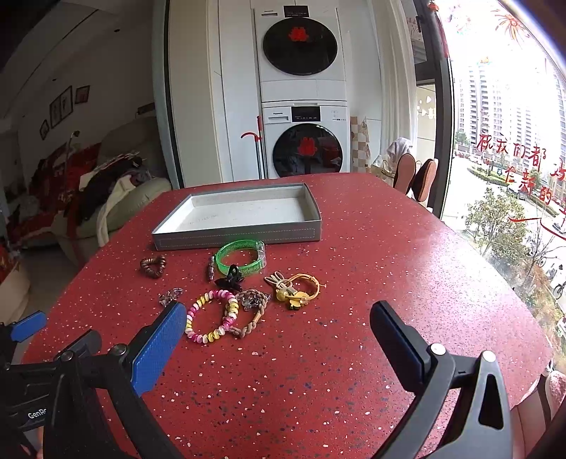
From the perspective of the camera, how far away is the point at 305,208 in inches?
18.01

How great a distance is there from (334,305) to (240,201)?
0.371 meters

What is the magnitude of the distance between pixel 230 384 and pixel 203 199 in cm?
45.4

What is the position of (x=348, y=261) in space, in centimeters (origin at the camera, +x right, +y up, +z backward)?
(10.0, -2.9, -29.3)

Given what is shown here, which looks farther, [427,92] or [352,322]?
[427,92]

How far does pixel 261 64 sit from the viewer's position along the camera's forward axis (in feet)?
3.634

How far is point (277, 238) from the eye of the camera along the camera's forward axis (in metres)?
0.341

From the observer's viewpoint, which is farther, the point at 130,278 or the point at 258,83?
the point at 258,83

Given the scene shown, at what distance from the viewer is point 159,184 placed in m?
1.151

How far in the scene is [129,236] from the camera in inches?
16.92

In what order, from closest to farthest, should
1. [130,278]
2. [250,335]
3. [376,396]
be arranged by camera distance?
[376,396]
[250,335]
[130,278]

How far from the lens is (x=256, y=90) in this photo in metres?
1.230

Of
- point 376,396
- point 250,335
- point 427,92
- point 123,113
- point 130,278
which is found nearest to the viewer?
point 376,396

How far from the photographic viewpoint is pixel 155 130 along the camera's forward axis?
136.4cm

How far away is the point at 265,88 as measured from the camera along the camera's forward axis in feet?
3.956

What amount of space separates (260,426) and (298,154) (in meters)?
1.512

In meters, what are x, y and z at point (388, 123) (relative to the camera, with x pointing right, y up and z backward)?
(0.736, 0.775, -1.148)

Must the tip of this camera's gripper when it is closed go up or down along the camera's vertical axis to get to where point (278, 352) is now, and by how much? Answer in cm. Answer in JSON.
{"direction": "down", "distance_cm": 6.7}

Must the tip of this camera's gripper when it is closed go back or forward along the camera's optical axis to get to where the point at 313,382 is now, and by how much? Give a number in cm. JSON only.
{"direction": "forward", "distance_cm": 2.4}

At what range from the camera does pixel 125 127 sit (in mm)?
1346

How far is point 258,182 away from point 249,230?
38.1 cm

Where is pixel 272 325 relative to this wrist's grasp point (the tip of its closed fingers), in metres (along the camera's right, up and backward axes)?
(-0.005, -0.050, -0.083)

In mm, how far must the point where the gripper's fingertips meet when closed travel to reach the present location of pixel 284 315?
103

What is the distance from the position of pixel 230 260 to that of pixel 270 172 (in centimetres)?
129.9

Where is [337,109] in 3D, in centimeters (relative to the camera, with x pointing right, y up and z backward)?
(41.3, 89.9, -125.7)

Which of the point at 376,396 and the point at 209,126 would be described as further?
the point at 209,126

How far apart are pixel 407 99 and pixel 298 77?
2.375 feet
